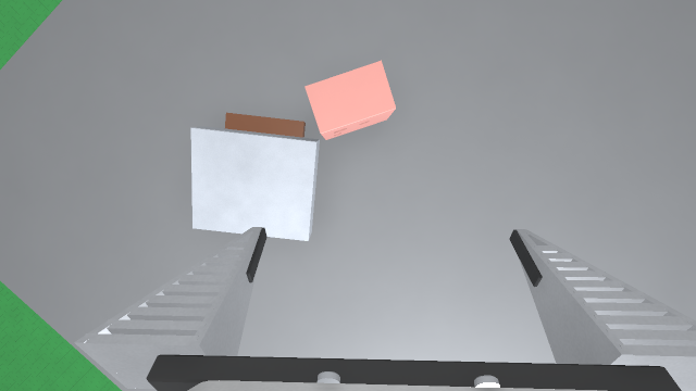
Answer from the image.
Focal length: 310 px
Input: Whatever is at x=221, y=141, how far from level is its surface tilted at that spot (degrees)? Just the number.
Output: 10
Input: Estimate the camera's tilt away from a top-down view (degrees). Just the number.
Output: 5
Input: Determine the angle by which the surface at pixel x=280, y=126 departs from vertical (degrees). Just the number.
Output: 90
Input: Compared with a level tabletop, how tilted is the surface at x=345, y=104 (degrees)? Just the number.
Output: 0
